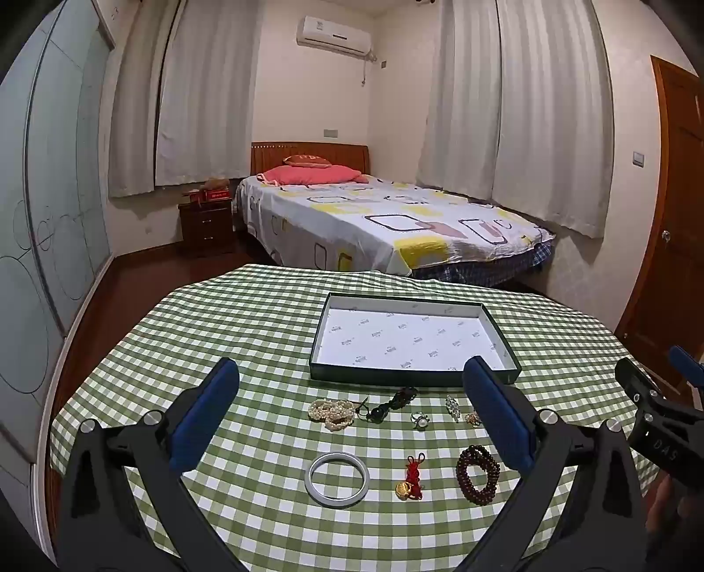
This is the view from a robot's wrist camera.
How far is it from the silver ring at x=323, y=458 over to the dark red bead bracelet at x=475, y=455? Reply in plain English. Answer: ~7 in
